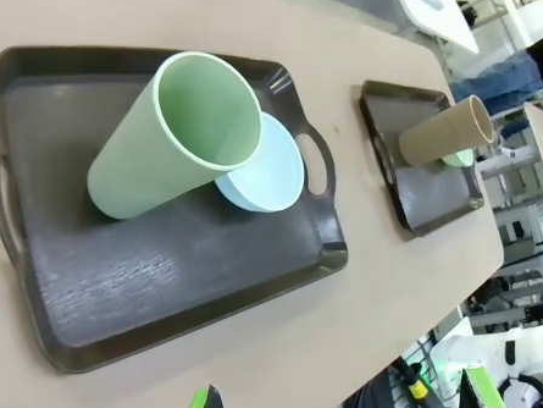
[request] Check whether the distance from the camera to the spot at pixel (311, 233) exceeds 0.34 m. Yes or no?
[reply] yes
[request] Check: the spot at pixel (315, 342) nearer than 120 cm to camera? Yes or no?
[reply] yes
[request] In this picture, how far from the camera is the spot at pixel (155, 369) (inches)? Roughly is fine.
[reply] ~14 in
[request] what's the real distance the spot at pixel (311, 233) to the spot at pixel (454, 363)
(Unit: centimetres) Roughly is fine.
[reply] ~67 cm
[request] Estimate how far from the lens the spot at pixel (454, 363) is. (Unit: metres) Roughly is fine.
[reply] ~0.96 m
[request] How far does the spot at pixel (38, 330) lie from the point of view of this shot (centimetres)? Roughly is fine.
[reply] ~29 cm
